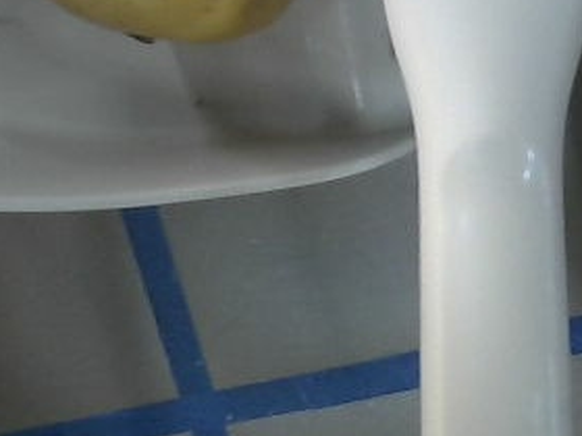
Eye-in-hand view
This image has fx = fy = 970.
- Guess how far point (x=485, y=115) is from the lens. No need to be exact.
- ~5 inches.
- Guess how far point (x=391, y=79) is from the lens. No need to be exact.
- ~8 inches.
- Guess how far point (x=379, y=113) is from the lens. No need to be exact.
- ~8 inches.
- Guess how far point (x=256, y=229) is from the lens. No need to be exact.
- ~10 inches.
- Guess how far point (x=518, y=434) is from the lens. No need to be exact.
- ~5 inches.
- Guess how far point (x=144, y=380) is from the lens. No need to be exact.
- ~10 inches.
